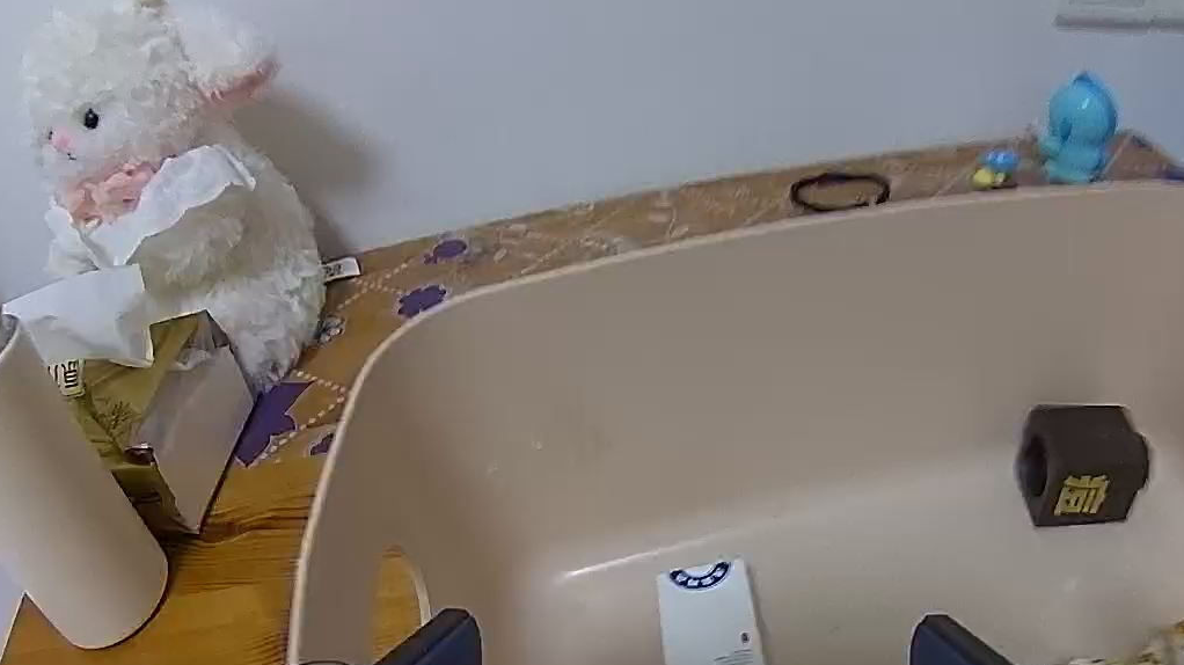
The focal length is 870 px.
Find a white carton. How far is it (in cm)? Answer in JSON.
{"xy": [713, 637], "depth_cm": 27.4}
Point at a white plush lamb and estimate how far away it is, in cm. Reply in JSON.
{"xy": [166, 183], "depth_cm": 36.0}
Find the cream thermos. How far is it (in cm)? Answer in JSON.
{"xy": [21, 473], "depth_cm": 24.8}
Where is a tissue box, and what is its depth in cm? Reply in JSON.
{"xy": [154, 403], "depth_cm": 33.3}
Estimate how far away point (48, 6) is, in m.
0.371
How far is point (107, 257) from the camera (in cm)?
34.7
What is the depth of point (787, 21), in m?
0.501
